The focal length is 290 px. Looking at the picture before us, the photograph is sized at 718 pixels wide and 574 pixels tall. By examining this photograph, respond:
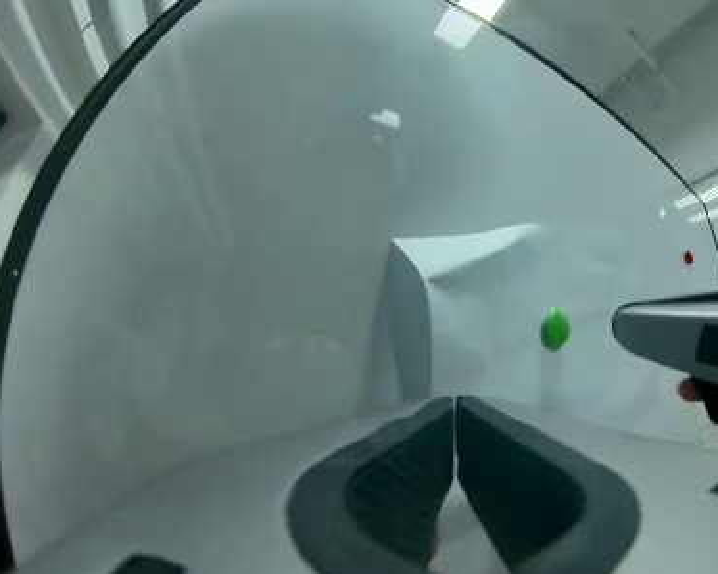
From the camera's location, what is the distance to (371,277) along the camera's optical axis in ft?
0.57

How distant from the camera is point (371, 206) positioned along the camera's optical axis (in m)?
0.18

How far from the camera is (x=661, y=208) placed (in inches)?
12.29

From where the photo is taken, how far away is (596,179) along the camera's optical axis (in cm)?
26.4

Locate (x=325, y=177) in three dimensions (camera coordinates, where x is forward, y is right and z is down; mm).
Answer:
(181, -23, -69)

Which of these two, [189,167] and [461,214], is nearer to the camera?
[189,167]

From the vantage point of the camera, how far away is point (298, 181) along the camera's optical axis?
0.579 ft

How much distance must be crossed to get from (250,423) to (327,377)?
0.146 ft

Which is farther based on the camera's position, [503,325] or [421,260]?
[503,325]

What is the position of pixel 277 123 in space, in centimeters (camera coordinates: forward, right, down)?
(18.2, -5.9, -10.6)

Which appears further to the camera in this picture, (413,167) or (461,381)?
(413,167)

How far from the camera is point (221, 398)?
0.14 m

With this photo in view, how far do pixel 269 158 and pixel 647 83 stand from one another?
8.483 ft

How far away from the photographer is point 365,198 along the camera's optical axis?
0.602 feet

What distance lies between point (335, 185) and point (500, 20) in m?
2.10

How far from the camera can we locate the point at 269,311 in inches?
6.16

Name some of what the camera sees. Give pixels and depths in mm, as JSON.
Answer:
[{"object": "green magnet", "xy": [555, 333], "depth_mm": 185}, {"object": "paper", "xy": [459, 310], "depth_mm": 155}]

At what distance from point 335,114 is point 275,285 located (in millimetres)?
129
